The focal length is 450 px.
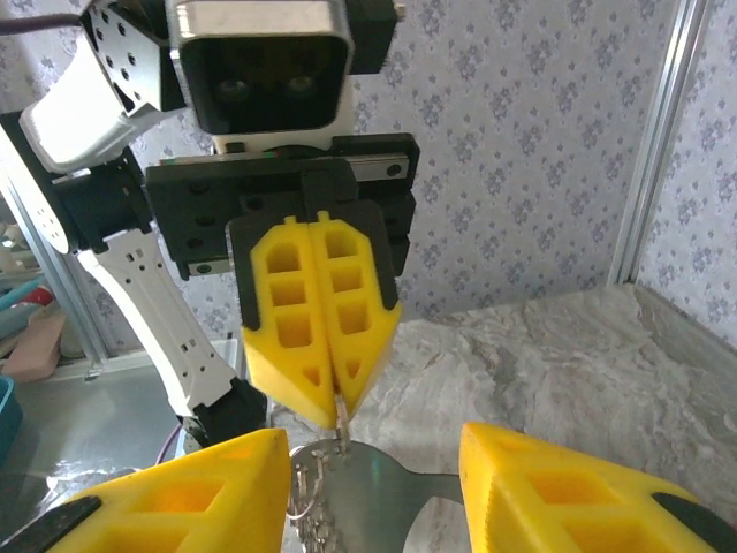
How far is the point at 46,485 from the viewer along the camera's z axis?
1.886 feet

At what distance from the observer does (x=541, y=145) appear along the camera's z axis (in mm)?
773

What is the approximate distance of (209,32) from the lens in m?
0.102

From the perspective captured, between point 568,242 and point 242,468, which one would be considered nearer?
point 242,468

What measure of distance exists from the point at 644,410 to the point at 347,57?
67.5 cm

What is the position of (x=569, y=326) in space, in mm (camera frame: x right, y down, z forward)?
(349, 87, 784)

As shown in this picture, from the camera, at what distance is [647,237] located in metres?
0.876

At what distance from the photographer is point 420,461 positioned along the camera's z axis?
57.3 centimetres

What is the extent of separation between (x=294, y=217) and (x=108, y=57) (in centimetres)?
18.1

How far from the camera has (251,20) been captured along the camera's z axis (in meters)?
0.103

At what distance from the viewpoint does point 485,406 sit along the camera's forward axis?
0.645 meters

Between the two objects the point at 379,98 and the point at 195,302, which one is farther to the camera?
the point at 195,302

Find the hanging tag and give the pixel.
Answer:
[399, 501]

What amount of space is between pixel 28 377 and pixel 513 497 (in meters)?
0.905

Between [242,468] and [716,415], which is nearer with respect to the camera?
[242,468]

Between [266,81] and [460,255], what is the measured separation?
0.757 m

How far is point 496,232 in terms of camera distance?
0.841 m

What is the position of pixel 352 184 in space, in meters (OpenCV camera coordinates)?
(-0.006, -0.033, 0.159)
